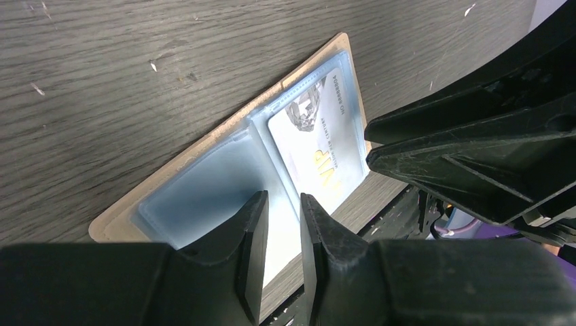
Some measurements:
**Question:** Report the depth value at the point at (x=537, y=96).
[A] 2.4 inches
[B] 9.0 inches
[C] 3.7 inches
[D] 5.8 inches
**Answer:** D

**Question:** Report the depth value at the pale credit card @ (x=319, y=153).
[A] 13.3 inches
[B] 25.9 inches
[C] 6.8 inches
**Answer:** C

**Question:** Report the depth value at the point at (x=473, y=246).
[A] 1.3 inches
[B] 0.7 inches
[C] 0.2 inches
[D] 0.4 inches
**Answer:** A

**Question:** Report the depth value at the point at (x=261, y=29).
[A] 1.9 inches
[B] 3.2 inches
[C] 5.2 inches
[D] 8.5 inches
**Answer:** C

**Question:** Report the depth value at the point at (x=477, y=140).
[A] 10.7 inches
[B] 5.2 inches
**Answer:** B

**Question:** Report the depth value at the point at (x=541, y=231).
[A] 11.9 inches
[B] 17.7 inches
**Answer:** A

